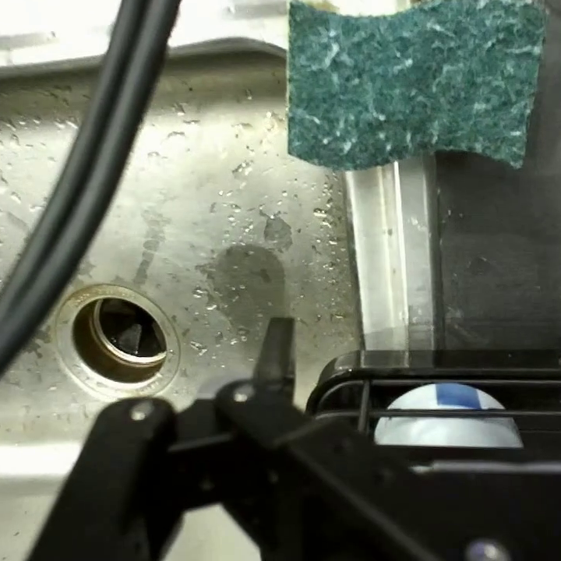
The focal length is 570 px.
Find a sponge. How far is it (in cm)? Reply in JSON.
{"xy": [412, 82], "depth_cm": 24.4}
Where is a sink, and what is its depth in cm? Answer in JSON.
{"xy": [221, 210], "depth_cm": 45.3}
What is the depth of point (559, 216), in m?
0.297
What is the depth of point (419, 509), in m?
0.076
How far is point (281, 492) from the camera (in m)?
0.097
